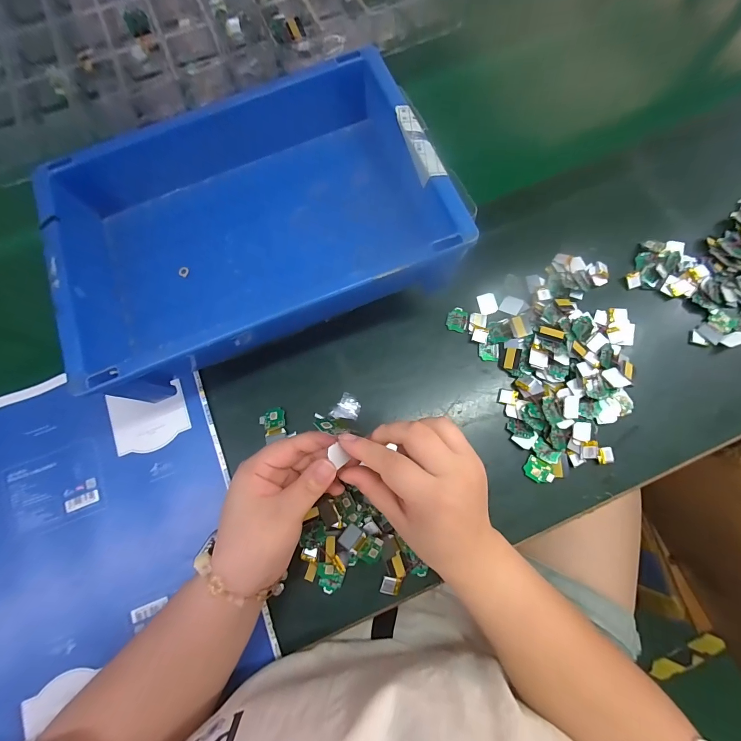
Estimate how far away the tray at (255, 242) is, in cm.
29.6
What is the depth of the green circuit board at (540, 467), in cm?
32.6
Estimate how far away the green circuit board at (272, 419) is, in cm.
34.6
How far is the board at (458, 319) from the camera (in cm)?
36.3
